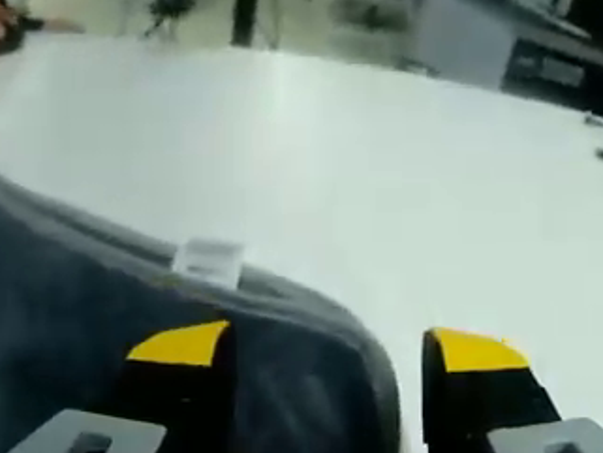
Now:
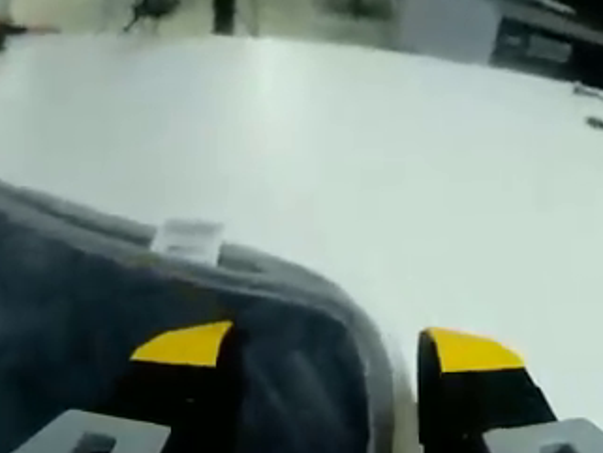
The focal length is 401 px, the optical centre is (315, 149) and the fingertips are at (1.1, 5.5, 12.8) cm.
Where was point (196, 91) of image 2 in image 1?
[215, 104]
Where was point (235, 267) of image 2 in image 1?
[255, 292]
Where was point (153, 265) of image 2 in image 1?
[176, 287]
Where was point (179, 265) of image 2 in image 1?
[200, 287]
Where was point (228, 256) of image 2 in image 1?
[247, 279]
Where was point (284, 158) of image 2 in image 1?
[301, 178]
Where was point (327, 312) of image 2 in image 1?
[345, 341]
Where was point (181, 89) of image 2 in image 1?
[200, 101]
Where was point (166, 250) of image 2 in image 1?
[186, 271]
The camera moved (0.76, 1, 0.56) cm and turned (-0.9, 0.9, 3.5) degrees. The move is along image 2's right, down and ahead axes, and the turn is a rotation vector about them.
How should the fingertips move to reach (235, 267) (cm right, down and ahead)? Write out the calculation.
Match in image 1: (255, 292)
Lens distortion: small
Corrected for the turn = (255, 292) rotated by (0.9, -0.9, -3.5) degrees = (258, 289)
Disparity in x = 258 − 235 = 23 px
Pixels from centre = 258 − 315 = -57 px
Depth = (focal length × move right − pixels from centre × move ahead) ÷ disparity = (401 × 0.76 − (-57) × 0.56) ÷ 23 = (304.76 − (-31.92)) ÷ 23 = 336.68 ÷ 23 = 14.6 cm
Right of the camera ≈ -3.1 cm
Down from the camera ≈ 4.6 cm
Offset = (right, down, depth) − fingertips = (-3.1, 4.6, 14.6) − (1.1, 5.5, 12.8) = (-4.2, -0.9, 1.8) cm
Between the fingers? no
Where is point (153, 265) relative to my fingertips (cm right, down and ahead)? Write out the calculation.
Match in image 1: (176, 287)
Lens distortion: too large to triangulate
Depth by eye ≈ 13.6 cm
Right of the camera ≈ -6.0 cm
Down from the camera ≈ 4.3 cm
Offset = (right, down, depth) − fingertips = (-6.0, 4.3, 13.6) − (1.1, 5.5, 12.8) = (-7.1, -1.2, 0.8) cm
Between the fingers? no
